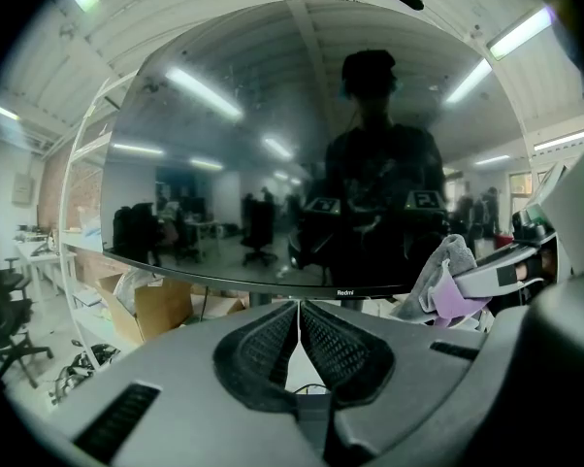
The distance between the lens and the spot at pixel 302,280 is 20.7cm.
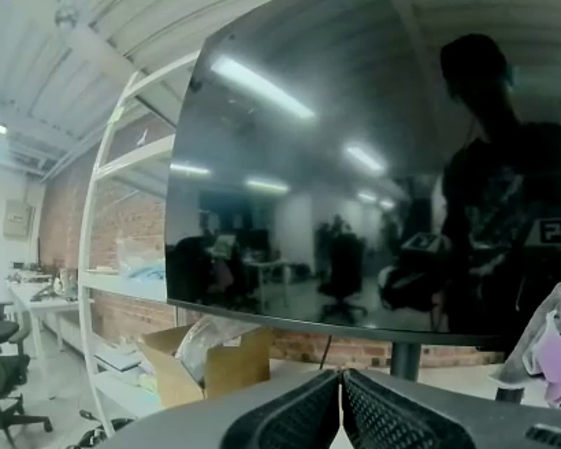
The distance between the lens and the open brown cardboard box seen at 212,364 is 48.1cm.
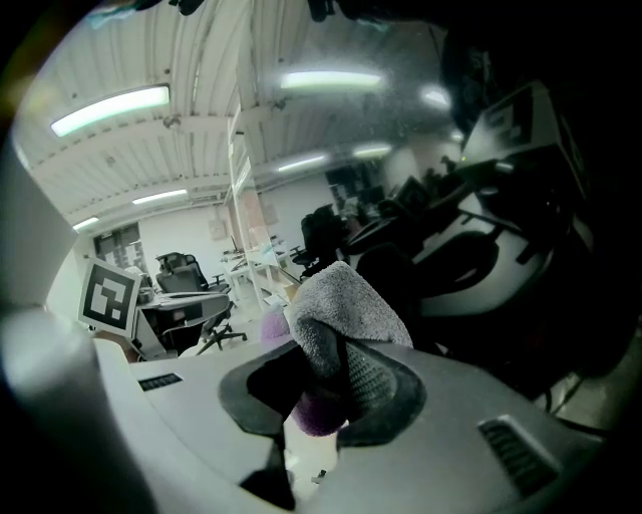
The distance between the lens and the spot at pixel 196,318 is 15.4cm.
